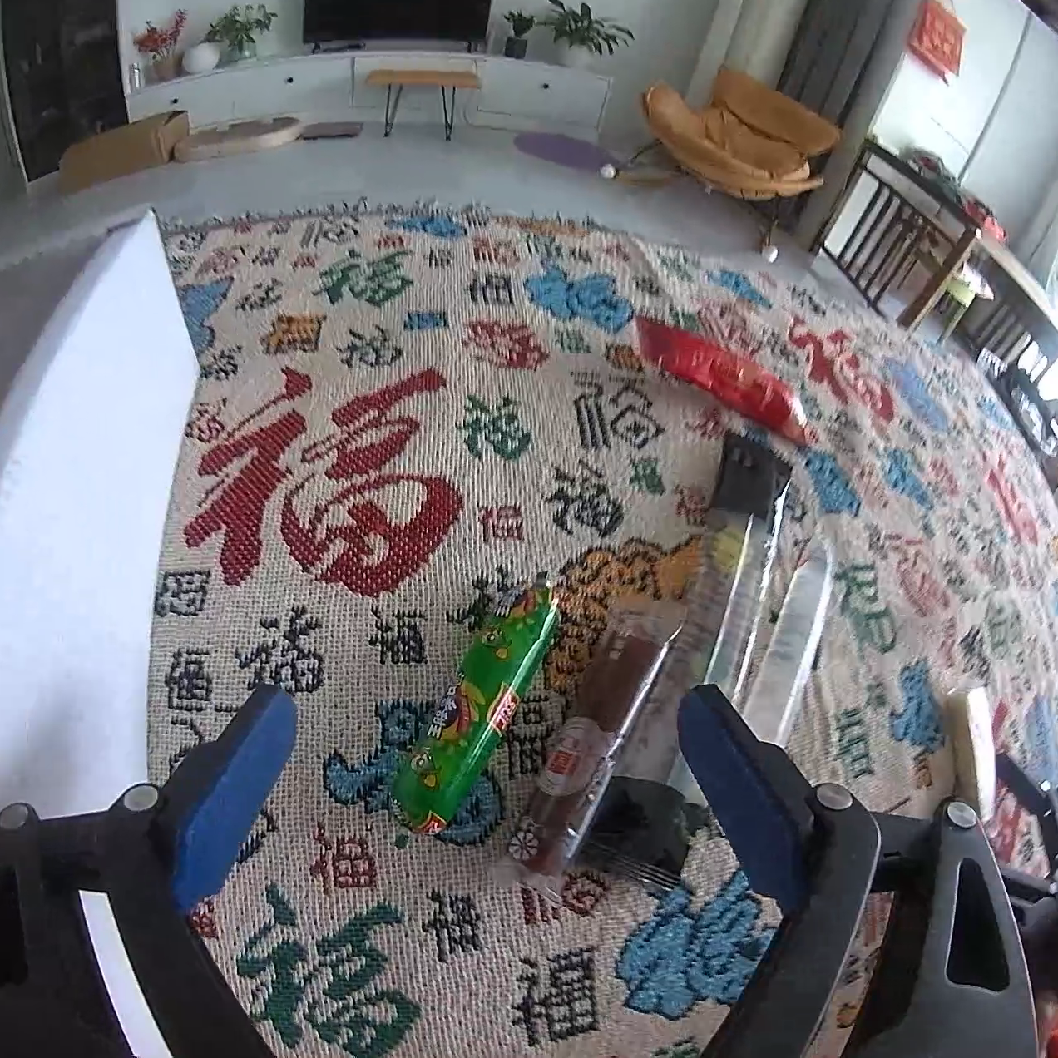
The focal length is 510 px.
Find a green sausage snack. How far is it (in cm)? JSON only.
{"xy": [478, 709], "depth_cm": 15.2}
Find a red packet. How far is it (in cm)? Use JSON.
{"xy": [719, 377], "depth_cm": 24.1}
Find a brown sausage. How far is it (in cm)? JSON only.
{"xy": [590, 743], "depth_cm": 15.8}
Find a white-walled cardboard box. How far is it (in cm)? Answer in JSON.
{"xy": [62, 560], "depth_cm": 10.7}
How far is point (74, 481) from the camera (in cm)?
11.4
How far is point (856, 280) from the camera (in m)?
1.48
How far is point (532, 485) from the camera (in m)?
0.22
